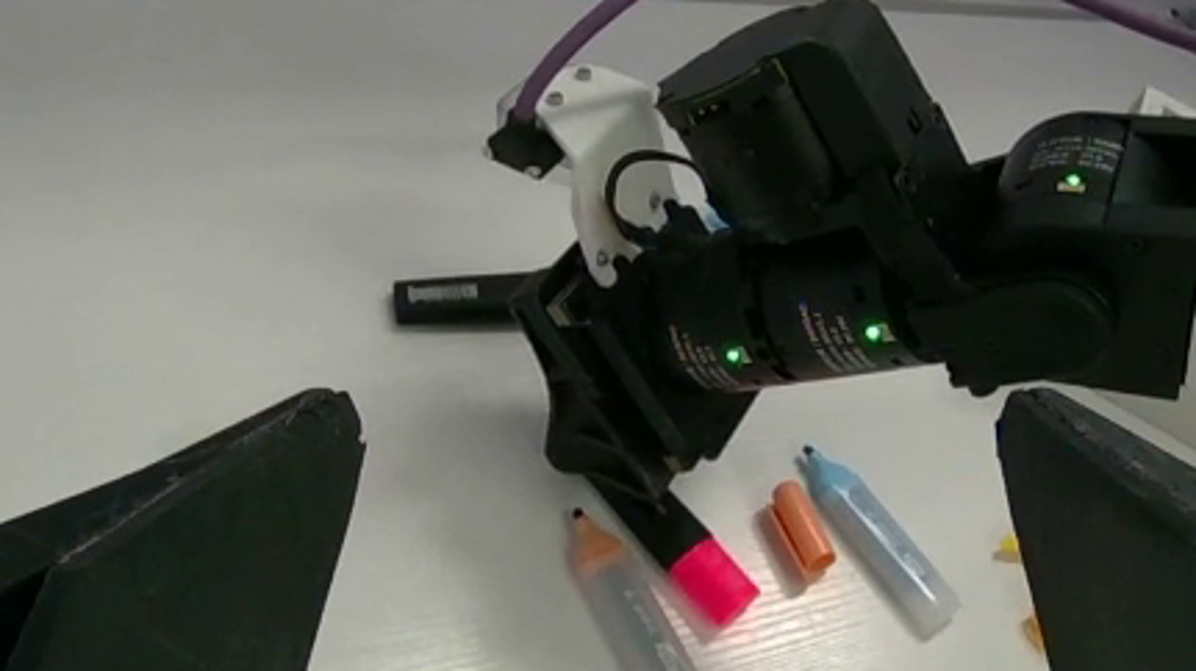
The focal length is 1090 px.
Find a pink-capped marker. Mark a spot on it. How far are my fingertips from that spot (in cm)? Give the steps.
Where the fingertips would meet: at (675, 408), depth ≈ 14.9 cm
Pink-capped marker: at (711, 580), depth ≈ 45.4 cm
Ahead = object depth − fingertip depth = 45.4 − 14.9 = 30.5 cm
Right of the fingertips ≈ 0.3 cm
Down from the fingertips ≈ 10.5 cm
Distance = √(ahead² + right² + down²) = √(30.5² + 0.3² + 10.5²) = 32.3 cm
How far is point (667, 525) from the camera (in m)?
0.46
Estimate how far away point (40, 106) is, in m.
0.52
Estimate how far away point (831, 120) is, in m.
0.30
